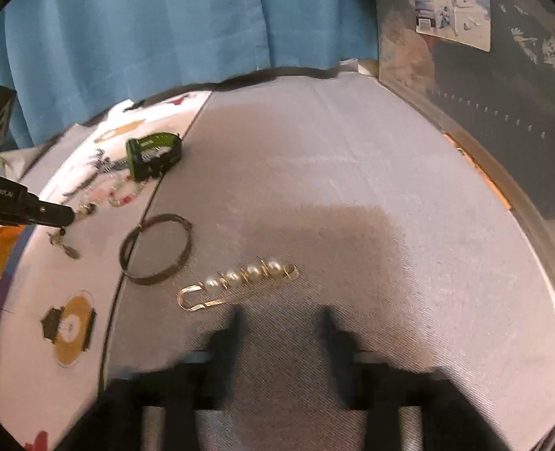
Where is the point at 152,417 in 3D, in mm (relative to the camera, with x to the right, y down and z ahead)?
(-68, 101, 87)

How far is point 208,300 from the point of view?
0.139m

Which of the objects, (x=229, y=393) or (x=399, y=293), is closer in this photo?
(x=229, y=393)

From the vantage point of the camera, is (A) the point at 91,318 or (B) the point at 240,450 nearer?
(B) the point at 240,450

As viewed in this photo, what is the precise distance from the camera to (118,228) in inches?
7.58

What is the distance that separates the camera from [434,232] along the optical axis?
15.7 centimetres

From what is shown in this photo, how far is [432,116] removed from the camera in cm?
29.7

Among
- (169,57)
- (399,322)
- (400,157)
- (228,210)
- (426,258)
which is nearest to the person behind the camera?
(399,322)

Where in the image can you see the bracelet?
(59, 237)

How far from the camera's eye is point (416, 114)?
30.1 centimetres

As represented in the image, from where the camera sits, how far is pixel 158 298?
0.142m

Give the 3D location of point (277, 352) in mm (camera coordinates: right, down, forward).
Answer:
(0, 67, 116)

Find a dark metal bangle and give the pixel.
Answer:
(156, 253)

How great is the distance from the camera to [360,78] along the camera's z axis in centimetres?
45.1

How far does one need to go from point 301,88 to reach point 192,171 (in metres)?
0.291

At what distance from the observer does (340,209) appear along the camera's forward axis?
18.0 centimetres

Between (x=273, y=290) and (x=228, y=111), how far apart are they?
31.0 centimetres

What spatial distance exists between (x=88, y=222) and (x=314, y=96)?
373 millimetres

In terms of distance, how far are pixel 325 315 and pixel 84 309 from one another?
0.179 metres
